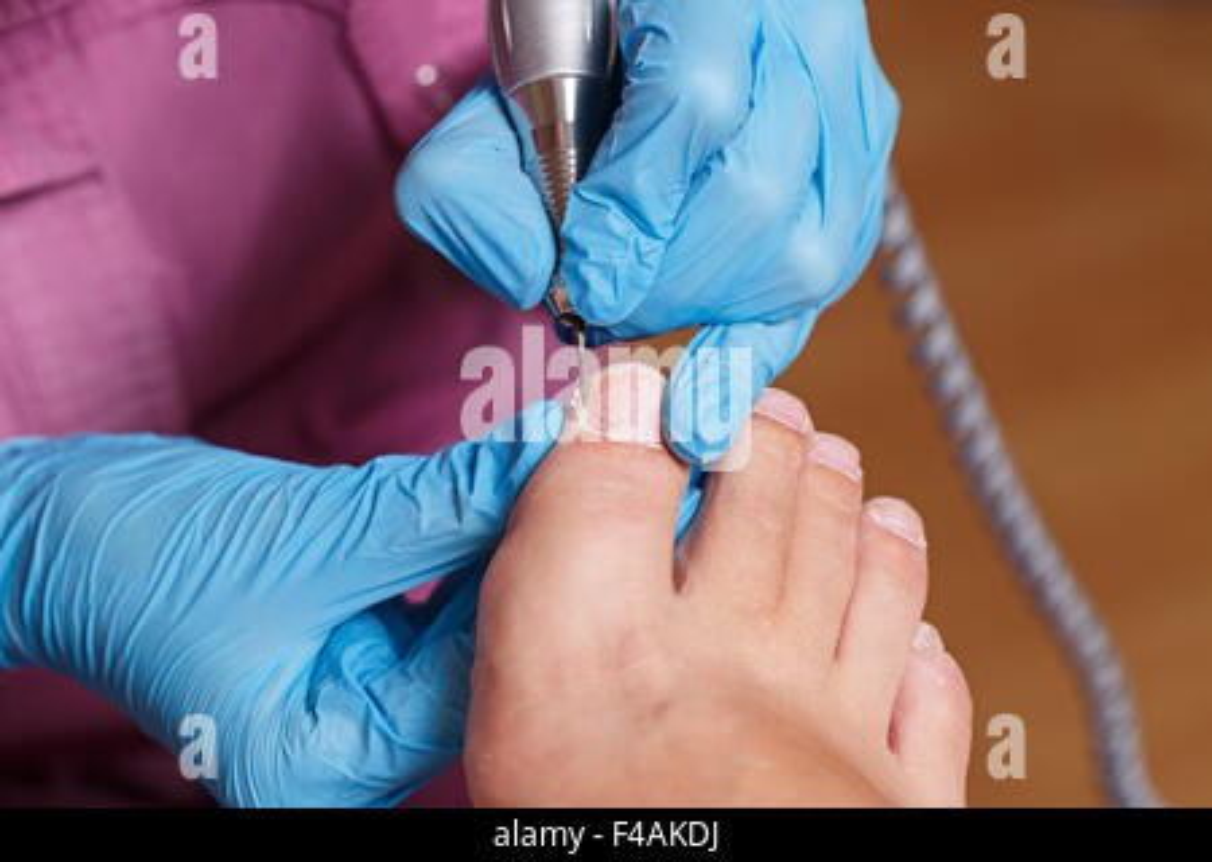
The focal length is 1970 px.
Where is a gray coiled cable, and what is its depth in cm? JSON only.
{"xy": [1011, 502], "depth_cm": 46.5}
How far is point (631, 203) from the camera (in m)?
0.316
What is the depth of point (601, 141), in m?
0.322
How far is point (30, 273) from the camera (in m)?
0.385
